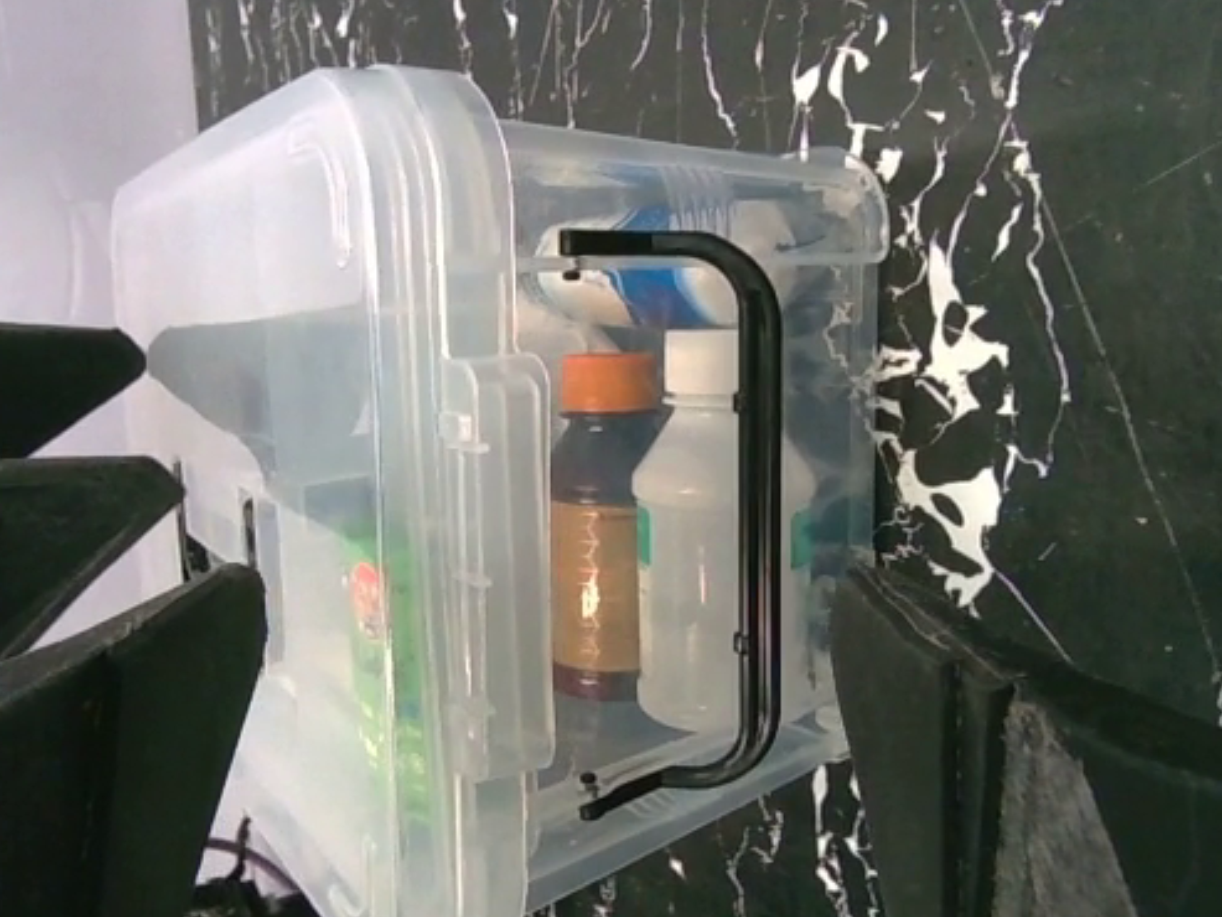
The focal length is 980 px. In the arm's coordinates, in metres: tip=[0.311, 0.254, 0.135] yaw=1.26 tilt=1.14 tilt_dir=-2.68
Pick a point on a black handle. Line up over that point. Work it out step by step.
Black handle: at (759, 402)
Going straight down, the gripper lands at: (998, 499)
Gap right in the picture ≈ -0.010 m
Gap up in the picture ≈ 0.024 m
Picture right, in the arm's axes = (cos(yaw), sin(yaw)) = (cos(1.26), sin(1.26)) = (0.306, 0.952)
Picture up, in the arm's axes = (-sin(yaw), cos(yaw)) = (-0.952, 0.306)
Move = gap right × picture right + gap up × picture up = -0.010 × (0.306, 0.952) + 0.024 × (-0.952, 0.306) = (-0.026, -0.002) m
Goal = tip + move = (0.311, 0.254) + (-0.026, -0.002) = (0.285, 0.252) m
Length of the move = √((-0.026)² + (-0.002)²) = 0.026 m
Lined up already (within 0.02 m)? 0.026 ≥ 0.02, so no
